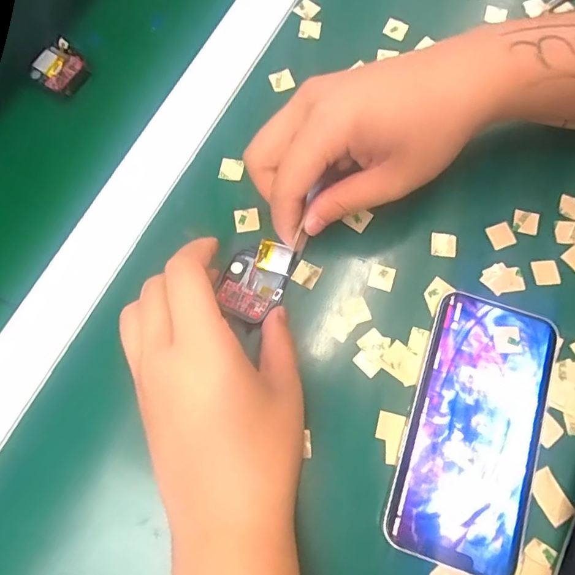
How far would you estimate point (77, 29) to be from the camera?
1.057m

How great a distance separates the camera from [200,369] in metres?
0.207

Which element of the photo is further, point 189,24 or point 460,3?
point 189,24

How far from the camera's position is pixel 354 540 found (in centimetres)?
24.3

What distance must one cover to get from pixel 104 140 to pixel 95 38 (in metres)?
0.238

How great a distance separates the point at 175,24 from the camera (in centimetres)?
109.1

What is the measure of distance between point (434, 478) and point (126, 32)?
1172mm

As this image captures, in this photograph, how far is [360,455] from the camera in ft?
0.861

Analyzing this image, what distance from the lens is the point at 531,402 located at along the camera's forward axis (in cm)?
26.4

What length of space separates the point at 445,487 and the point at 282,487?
0.319 ft

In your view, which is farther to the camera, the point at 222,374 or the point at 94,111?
the point at 94,111

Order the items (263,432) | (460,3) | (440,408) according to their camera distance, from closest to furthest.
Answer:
(263,432) < (440,408) < (460,3)

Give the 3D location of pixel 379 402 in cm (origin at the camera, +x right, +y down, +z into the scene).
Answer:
(5.3, 6.6, 27.0)

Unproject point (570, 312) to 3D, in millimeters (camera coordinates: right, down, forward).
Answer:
(171, 15, 284)

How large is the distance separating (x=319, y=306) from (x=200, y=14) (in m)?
1.059

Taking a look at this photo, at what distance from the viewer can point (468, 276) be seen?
0.291m

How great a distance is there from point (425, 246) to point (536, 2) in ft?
0.706

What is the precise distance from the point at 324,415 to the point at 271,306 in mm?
70

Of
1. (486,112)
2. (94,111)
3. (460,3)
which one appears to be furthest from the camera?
(94,111)

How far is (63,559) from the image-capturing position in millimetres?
394

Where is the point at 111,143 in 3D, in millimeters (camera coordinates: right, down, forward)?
(-460, -378, 1226)

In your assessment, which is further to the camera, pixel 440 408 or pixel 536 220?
pixel 536 220

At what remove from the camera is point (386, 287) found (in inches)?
11.39
